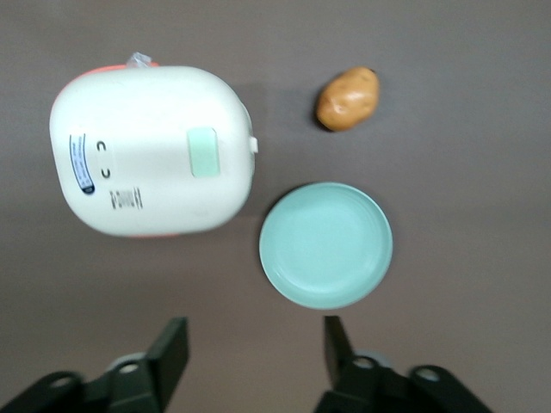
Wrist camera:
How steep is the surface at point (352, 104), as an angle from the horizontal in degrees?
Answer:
8°
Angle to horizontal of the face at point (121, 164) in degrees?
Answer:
2°
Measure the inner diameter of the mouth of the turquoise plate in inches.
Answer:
7 inches
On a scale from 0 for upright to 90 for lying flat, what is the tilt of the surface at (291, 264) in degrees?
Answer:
86°
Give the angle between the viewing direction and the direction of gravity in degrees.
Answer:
11°
